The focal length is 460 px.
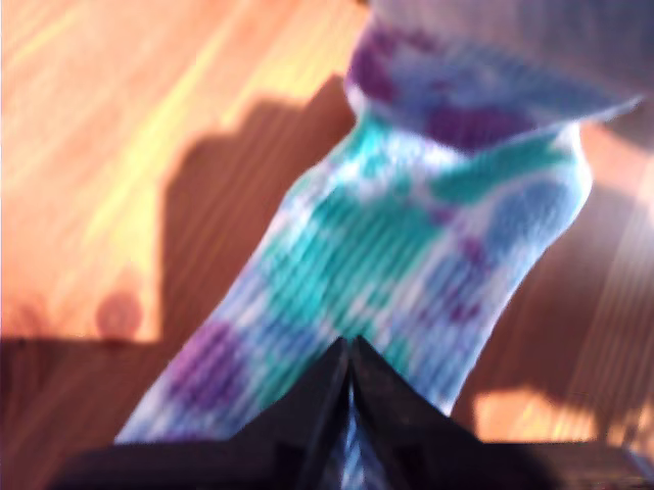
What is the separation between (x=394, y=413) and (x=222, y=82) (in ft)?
0.356

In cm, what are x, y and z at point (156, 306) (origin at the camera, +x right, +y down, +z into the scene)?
(-5.0, 1.5, 12.7)

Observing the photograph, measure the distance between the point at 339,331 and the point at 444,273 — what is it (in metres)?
0.039

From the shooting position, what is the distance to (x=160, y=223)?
0.131 meters

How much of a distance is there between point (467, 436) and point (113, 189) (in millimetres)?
109

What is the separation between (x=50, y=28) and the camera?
0.129 m

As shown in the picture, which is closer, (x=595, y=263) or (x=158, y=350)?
(x=158, y=350)

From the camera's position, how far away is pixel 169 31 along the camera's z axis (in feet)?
0.455

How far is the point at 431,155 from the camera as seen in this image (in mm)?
154

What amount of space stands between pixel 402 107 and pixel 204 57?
0.202 ft

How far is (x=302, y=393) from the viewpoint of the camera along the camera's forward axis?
97mm

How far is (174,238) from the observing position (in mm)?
131

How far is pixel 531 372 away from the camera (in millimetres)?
156

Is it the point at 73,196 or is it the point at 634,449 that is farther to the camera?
the point at 634,449

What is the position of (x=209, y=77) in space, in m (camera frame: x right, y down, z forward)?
(-0.039, -0.054, 0.140)

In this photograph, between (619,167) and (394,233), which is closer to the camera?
(394,233)

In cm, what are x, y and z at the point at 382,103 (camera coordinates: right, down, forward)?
(1.4, -4.6, 14.3)

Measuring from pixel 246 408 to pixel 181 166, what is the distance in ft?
0.234

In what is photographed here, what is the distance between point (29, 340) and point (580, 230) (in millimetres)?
178

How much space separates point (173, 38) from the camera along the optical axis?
139 mm

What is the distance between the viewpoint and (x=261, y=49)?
0.146 meters
